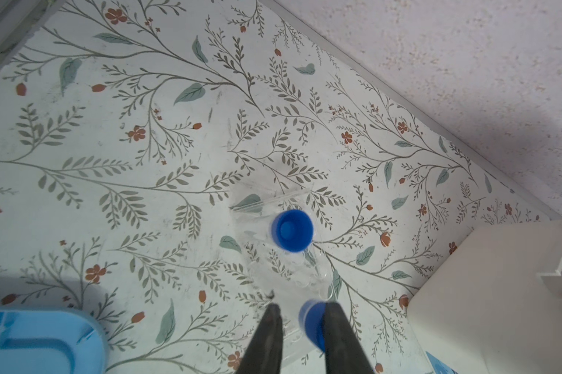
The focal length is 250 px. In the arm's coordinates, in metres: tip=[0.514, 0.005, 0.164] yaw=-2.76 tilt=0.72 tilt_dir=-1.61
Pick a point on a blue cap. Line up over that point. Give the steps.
Blue cap: at (312, 309)
Spot straight below the gripper: (295, 311)
Error right in the image ≈ 0.007 m
Error up in the image ≈ 0.001 m
Image right, in the arm's axes = (cos(yaw), sin(yaw)) = (cos(-2.76), sin(-2.76)) = (-0.928, -0.372)
Image up, in the arm's axes = (-sin(yaw), cos(yaw)) = (0.372, -0.928)
Move = error right × image right + error up × image up = 0.007 × (-0.928, -0.372) + 0.001 × (0.372, -0.928) = (-0.006, -0.004) m
Goal = tip + move = (0.514, 0.005) + (-0.006, -0.004) = (0.508, 0.001) m
Length of the move = √((-0.006)² + (-0.004)²) = 0.007 m
Lined up before the move (within 0.02 m)? 0.007 < 0.02, so yes
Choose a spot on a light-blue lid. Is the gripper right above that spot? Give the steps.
Light-blue lid: at (40, 352)
Spot straight below the gripper: (295, 311)
Error right in the image ≈ -0.144 m
Error up in the image ≈ -0.051 m
Image right, in the arm's axes = (cos(yaw), sin(yaw)) = (cos(-2.76), sin(-2.76)) = (-0.928, -0.372)
Image up, in the arm's axes = (-sin(yaw), cos(yaw)) = (0.372, -0.928)
Move = error right × image right + error up × image up = -0.144 × (-0.928, -0.372) + (-0.051) × (0.372, -0.928) = (0.115, 0.101) m
Goal = tip + move = (0.514, 0.005) + (0.115, 0.101) = (0.629, 0.106) m
Length of the move = √(0.115² + 0.101²) = 0.153 m
Lined up (within 0.02 m)? 0.153 ≥ 0.02, so no
